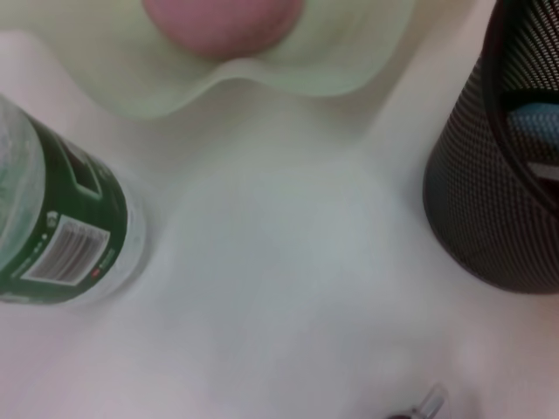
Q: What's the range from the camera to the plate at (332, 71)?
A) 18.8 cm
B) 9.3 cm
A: A) 18.8 cm
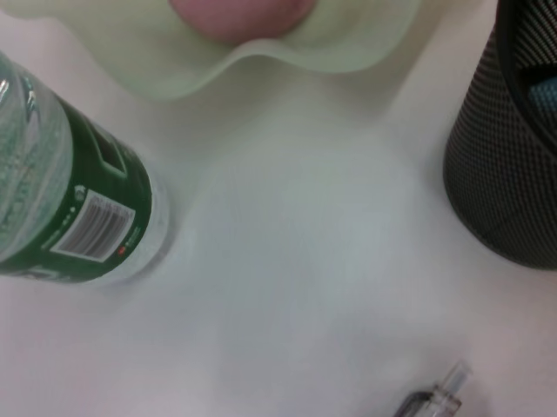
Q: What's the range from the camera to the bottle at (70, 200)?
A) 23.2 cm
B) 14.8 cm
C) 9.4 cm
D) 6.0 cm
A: B) 14.8 cm
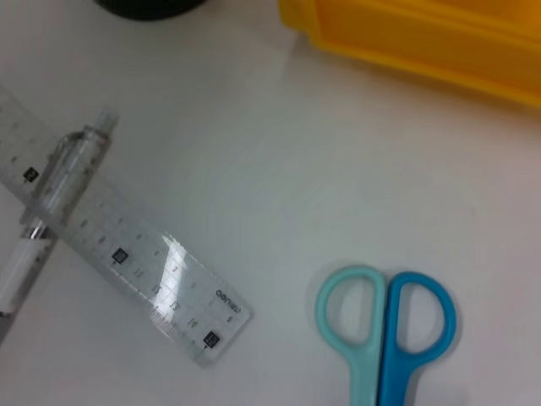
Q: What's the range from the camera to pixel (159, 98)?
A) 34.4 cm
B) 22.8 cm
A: B) 22.8 cm
